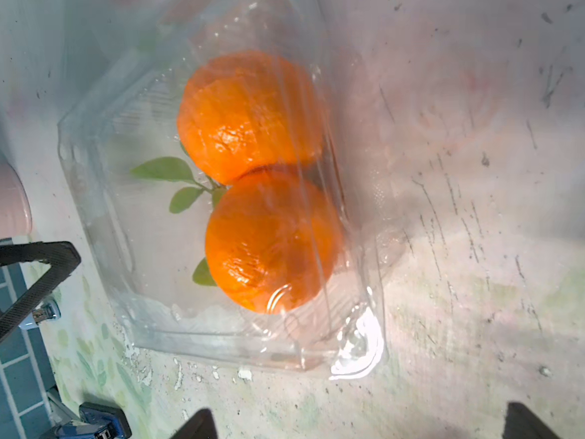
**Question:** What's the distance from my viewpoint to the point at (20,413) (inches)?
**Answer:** 26.9 in

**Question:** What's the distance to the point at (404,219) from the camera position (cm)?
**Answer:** 15.8 cm

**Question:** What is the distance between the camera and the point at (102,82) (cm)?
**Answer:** 32.1 cm

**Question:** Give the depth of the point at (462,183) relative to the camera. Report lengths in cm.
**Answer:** 13.6 cm

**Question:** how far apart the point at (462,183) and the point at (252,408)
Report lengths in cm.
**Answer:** 23.7 cm

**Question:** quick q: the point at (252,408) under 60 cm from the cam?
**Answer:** yes

